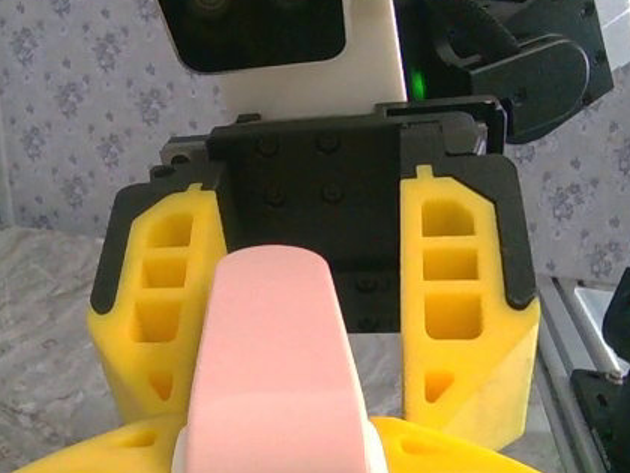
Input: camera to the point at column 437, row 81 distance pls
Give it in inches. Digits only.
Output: 9.1
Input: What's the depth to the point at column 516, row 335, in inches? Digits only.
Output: 4.3
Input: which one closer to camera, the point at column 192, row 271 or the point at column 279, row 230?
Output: point at column 192, row 271
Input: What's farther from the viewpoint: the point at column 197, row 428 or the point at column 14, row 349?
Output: point at column 14, row 349
